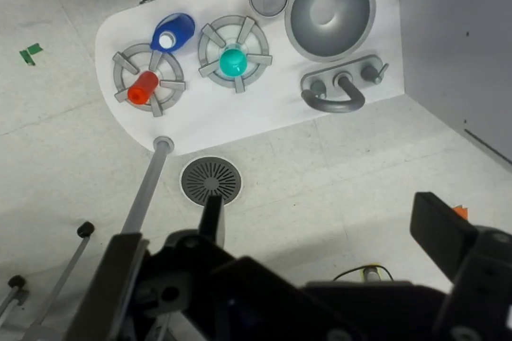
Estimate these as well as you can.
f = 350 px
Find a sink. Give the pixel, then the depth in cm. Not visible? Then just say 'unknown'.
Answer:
(340, 40), 66.4 cm
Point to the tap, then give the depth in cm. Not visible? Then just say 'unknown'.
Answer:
(333, 107), 54.2 cm
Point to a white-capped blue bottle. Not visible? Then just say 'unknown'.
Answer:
(179, 29)
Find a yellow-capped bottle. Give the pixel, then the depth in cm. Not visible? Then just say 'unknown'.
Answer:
unknown
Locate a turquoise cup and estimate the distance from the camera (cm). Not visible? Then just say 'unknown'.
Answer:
(233, 62), 57.2 cm
